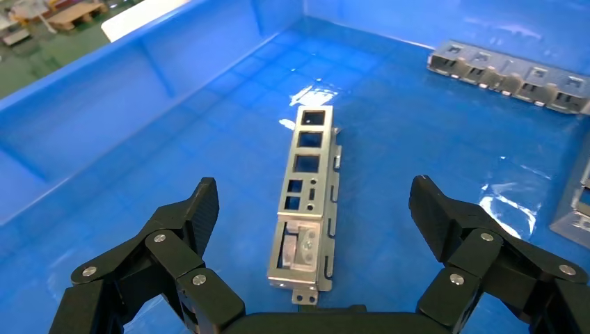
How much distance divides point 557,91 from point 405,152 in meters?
0.126

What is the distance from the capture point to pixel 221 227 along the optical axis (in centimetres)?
21.1

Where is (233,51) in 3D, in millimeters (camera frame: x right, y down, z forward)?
(-66, -126, 318)

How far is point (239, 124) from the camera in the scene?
0.878ft

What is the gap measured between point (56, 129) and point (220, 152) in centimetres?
12.6

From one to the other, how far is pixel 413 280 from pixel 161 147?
22.0 cm

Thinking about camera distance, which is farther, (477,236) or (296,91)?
(296,91)

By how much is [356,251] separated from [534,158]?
14.9cm

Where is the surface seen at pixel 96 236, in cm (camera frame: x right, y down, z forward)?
(-14.4, 4.7, 21.6)

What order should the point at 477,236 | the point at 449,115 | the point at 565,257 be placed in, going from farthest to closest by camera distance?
the point at 449,115 → the point at 565,257 → the point at 477,236

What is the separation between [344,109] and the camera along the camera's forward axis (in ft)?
0.869

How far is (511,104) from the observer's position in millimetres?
248

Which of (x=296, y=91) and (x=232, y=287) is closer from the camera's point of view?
(x=232, y=287)

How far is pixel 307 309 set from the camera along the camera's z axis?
0.561ft

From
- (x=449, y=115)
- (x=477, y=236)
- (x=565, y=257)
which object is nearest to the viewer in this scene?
(x=477, y=236)

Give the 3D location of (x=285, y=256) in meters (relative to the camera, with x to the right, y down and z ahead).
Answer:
(-0.006, 0.048, 0.169)

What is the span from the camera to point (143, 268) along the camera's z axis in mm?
99

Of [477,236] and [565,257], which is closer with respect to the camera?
[477,236]

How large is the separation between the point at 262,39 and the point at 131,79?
0.487 feet

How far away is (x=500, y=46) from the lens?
10.38 inches

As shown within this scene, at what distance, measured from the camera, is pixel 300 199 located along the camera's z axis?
18.4 cm

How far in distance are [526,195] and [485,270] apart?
0.496ft

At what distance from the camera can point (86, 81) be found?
232 mm
